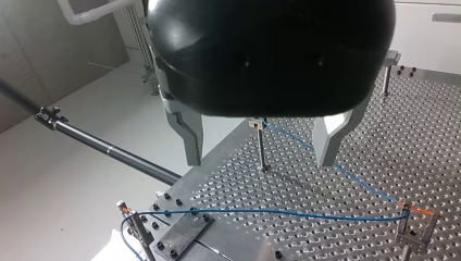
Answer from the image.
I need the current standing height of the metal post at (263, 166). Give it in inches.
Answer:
Approximately 3.6 inches.
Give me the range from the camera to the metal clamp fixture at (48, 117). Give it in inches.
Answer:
Approximately 37.6 inches.
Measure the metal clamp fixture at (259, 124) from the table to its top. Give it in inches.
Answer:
Approximately 4.9 inches.
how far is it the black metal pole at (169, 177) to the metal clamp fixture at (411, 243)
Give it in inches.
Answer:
Approximately 19.2 inches.
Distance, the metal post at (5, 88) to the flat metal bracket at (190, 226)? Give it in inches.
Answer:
Approximately 25.9 inches.
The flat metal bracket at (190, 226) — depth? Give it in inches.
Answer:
Approximately 22.1 inches.
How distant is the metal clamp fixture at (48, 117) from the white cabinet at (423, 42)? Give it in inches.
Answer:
Approximately 50.5 inches.
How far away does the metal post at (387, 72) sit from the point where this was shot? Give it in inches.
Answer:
Approximately 30.3 inches.
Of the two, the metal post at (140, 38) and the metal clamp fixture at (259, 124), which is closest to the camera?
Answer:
The metal clamp fixture.
